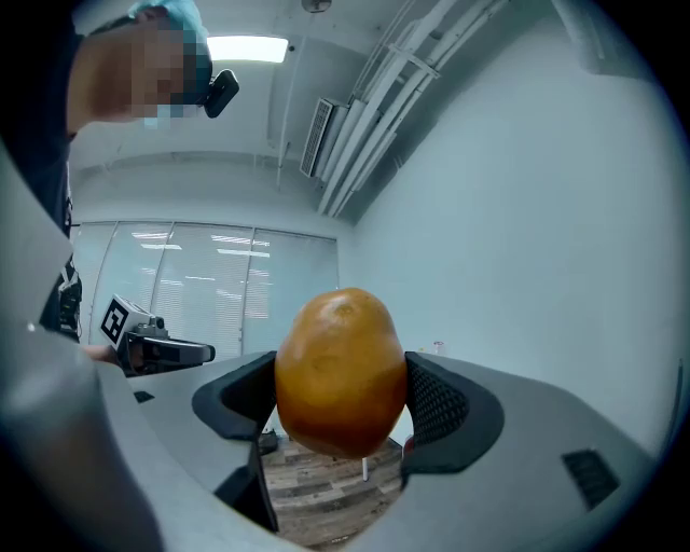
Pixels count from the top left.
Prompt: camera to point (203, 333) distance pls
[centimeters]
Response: 136.7 centimeters

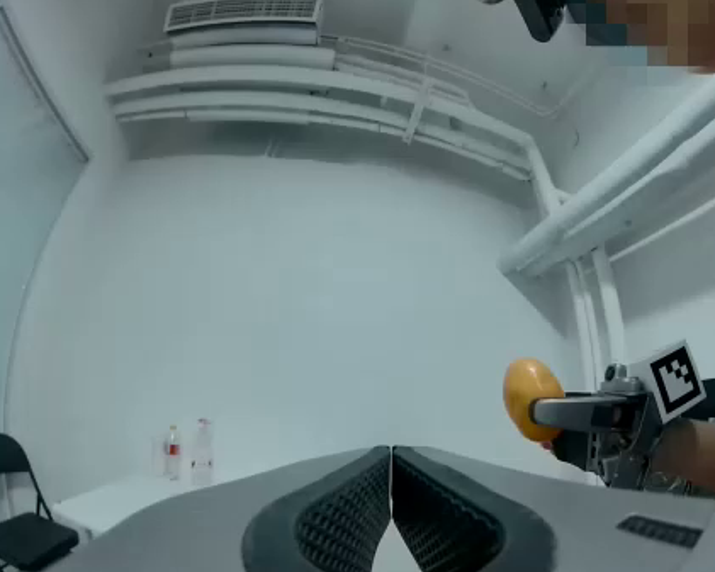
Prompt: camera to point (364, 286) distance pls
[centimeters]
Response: 142.8 centimeters

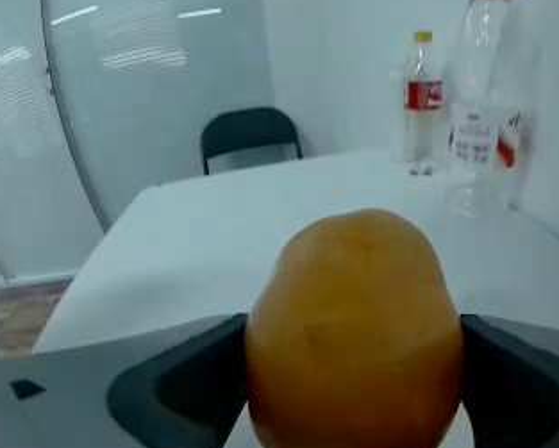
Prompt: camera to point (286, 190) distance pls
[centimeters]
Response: 48.7 centimeters

